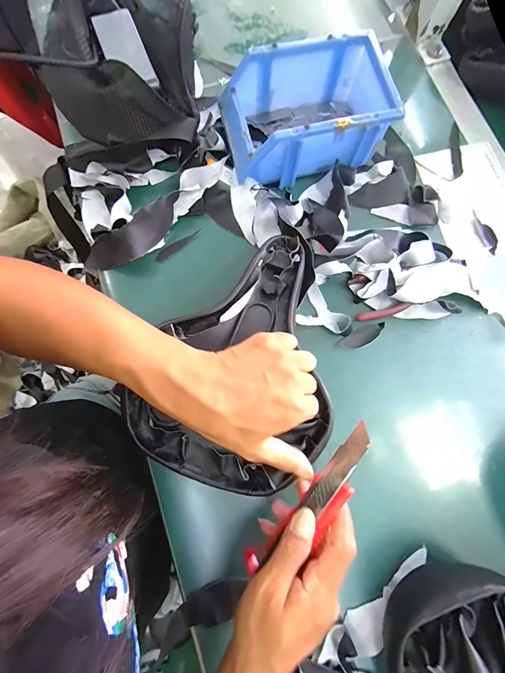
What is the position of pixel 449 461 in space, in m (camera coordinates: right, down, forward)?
(0.203, 0.129, 0.305)

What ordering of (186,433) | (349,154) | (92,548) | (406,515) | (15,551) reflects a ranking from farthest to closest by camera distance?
(349,154) → (406,515) → (186,433) → (92,548) → (15,551)

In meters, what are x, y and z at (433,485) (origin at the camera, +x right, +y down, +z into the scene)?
(0.183, 0.151, 0.301)

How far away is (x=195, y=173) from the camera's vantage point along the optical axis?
34.1 centimetres

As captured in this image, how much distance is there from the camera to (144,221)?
0.329 m

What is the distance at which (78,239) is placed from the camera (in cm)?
42.8

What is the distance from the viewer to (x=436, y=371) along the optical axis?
330 millimetres

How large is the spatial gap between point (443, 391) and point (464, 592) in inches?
6.83

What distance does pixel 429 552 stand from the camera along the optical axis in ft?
0.947

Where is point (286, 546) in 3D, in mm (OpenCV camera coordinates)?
(24, 152, 215)

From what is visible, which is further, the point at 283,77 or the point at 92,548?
the point at 283,77

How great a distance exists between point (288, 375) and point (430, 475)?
0.704 feet

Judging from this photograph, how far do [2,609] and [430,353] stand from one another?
380mm

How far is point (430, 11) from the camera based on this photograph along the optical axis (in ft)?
1.287

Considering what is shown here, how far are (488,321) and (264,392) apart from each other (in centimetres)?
30.3

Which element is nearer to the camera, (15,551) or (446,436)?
(15,551)

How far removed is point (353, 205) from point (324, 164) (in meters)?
0.060

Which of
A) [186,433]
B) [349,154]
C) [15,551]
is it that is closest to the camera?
[15,551]

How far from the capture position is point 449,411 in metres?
0.321

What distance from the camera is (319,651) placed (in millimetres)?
262

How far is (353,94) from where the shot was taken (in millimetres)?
389

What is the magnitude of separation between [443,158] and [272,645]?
1.723ft
